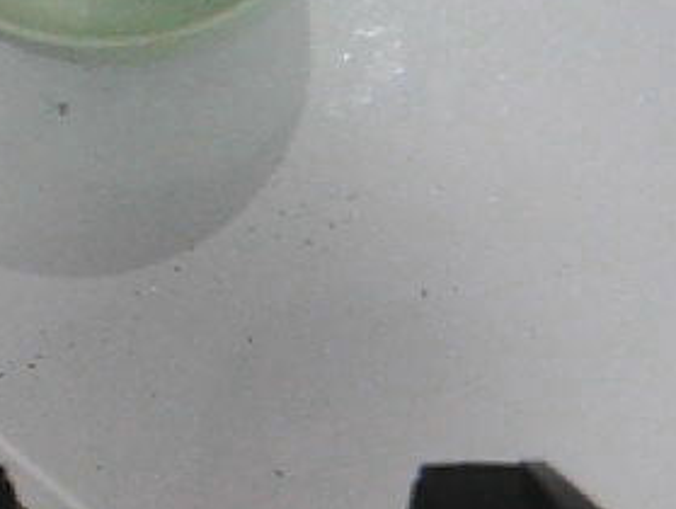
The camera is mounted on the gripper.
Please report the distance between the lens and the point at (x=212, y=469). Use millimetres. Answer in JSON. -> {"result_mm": 328}
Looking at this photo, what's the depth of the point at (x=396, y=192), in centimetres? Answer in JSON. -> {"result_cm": 35.3}
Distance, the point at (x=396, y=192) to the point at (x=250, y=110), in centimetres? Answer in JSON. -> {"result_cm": 4.9}
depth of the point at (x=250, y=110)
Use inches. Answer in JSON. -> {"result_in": 13.9}
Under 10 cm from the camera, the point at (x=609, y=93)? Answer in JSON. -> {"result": false}
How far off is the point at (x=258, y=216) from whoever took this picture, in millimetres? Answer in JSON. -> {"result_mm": 346}
